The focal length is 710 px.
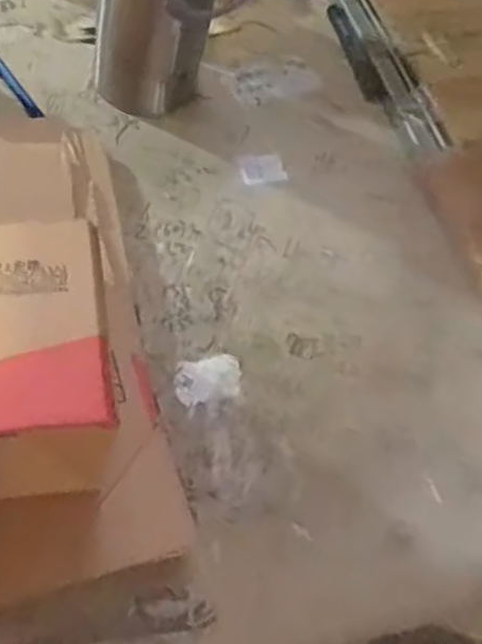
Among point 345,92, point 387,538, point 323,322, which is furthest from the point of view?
point 345,92

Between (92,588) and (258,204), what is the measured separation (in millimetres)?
314

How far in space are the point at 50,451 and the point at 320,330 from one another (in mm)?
228

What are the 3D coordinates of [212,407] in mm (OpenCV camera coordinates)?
(-22, 56, 515)

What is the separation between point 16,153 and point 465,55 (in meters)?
0.45

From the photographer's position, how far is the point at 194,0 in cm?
52.8

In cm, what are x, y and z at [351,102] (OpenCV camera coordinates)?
(10.9, -21.6, 69.5)

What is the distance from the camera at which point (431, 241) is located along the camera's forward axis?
0.61 metres

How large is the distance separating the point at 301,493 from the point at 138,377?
0.427 feet

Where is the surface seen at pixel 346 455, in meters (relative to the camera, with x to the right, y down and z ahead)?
(0.068, 0.085, 0.521)

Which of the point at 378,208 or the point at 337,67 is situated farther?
the point at 337,67

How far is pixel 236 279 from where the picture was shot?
0.56m

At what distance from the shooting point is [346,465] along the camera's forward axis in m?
0.52

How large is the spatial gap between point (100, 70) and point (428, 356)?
360mm

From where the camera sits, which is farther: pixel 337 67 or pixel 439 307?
pixel 337 67

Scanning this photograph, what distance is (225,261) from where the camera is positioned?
56.5 centimetres

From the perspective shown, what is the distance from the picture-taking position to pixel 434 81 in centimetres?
68.1

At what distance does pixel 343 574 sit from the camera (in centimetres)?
48.7

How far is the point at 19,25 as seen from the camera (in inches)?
25.55

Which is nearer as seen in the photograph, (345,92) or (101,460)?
(101,460)

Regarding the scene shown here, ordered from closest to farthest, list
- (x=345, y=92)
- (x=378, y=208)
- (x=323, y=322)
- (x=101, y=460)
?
(x=101, y=460)
(x=323, y=322)
(x=378, y=208)
(x=345, y=92)

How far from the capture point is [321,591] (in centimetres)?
48.3

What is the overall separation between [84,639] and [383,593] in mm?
185
